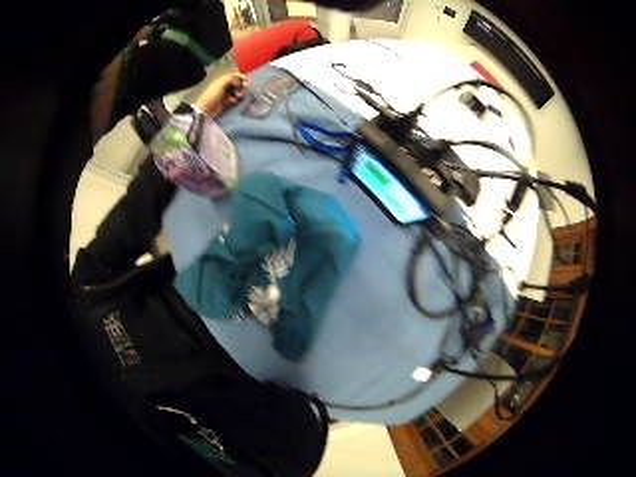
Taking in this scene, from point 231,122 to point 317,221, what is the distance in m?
0.261

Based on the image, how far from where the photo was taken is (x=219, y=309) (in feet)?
0.576

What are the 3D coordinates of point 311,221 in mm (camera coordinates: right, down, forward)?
(-14, -10, 177)

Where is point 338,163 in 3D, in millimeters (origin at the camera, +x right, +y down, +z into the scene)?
(26, -107, 230)

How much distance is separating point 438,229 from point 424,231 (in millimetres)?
25

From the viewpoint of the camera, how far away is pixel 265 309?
0.175 m

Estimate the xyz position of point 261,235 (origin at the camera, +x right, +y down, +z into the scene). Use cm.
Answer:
(-6.5, 0.6, 15.2)

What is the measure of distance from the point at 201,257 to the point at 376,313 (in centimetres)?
27.1

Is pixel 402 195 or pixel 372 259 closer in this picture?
pixel 402 195

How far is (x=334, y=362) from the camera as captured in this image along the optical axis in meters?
0.194

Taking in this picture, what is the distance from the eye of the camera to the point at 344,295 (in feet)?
0.676

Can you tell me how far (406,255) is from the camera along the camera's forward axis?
0.214m

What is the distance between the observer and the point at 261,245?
6.07 inches

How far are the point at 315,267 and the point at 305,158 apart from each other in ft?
0.559

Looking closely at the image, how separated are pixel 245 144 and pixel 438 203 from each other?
29.6 cm

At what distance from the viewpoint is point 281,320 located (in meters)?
0.185

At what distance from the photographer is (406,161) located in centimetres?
12.6

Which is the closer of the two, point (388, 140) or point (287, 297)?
point (388, 140)

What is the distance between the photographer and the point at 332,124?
22.5cm

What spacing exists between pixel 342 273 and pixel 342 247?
3.2 cm
